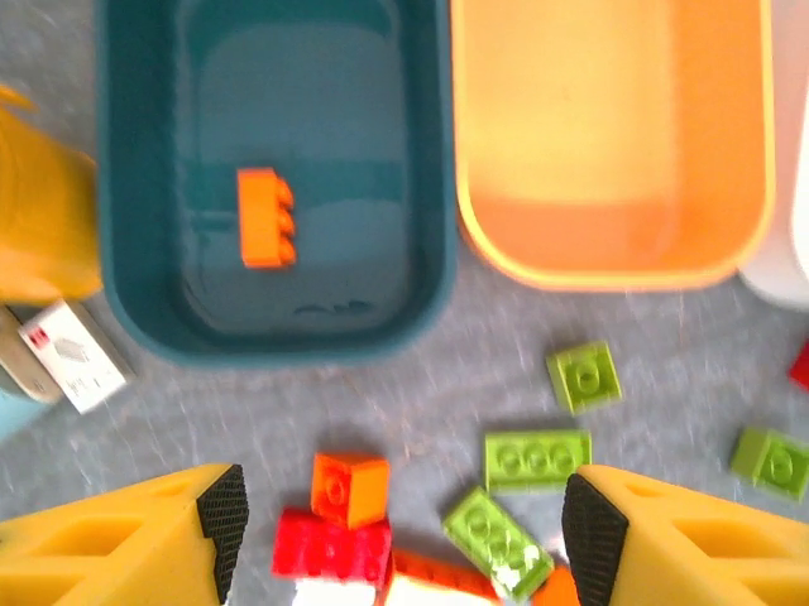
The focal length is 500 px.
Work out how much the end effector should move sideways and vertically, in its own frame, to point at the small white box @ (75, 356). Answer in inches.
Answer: 7.1 inches left, 2.8 inches down
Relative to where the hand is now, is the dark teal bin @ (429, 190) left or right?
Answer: Right
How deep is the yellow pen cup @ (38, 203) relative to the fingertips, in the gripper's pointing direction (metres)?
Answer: About 0.135 metres
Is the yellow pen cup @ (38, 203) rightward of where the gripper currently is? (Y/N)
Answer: N
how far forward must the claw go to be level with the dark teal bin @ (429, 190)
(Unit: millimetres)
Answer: About 201 millimetres
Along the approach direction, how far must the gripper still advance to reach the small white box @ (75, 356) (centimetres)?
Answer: About 15.8 centimetres
